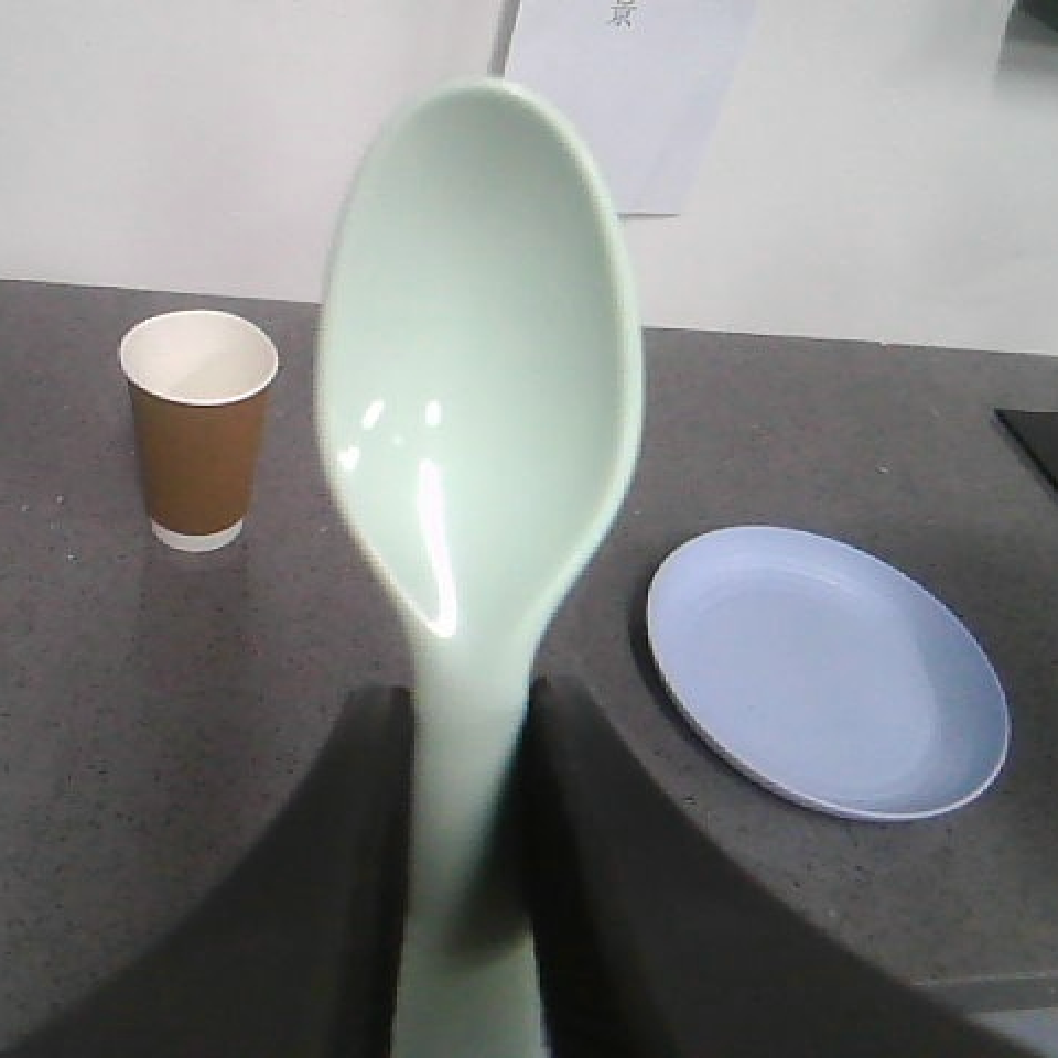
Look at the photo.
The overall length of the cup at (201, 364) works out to 14.6 centimeters.
